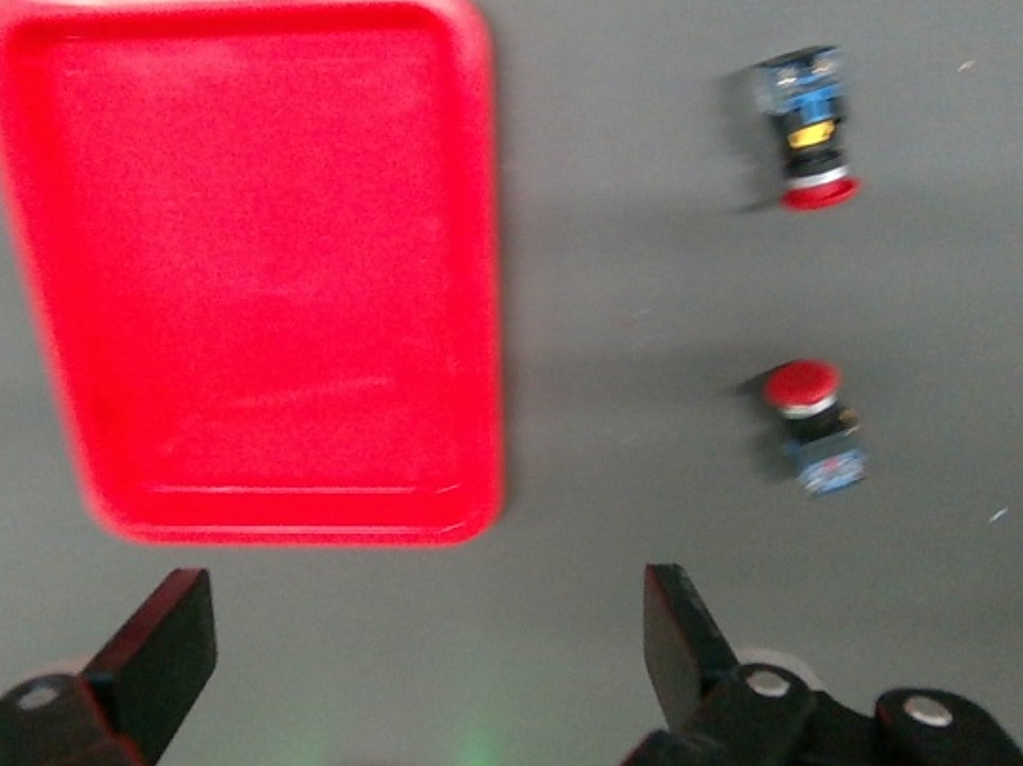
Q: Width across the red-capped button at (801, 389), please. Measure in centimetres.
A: I'd estimate 4.0 centimetres.
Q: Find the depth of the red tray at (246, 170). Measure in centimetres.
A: Around 41.4 centimetres.
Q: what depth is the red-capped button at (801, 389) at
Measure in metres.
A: Close to 0.431 metres.
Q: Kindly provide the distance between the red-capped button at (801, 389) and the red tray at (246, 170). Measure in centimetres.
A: I'd say 34.3 centimetres.
